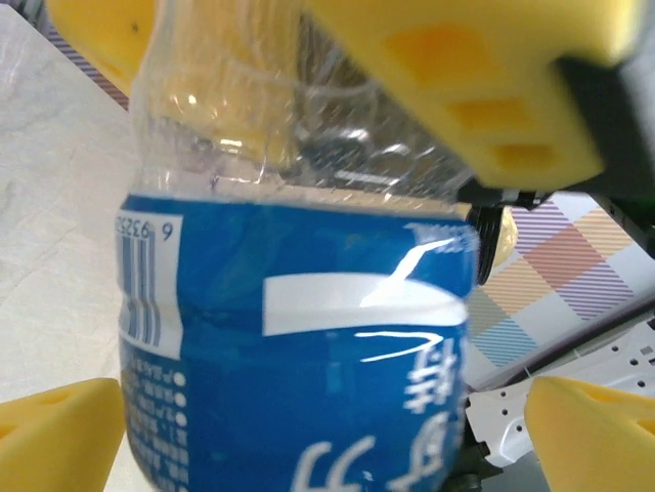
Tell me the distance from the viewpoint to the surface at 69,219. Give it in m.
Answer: 0.409 m
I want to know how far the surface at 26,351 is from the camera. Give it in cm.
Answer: 30.9 cm
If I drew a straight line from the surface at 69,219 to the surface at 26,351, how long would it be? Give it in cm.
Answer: 15.0 cm
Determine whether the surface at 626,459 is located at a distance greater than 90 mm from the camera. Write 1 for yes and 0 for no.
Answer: 0
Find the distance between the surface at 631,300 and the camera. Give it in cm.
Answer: 64.6 cm
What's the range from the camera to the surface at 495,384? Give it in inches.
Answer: 31.0 in
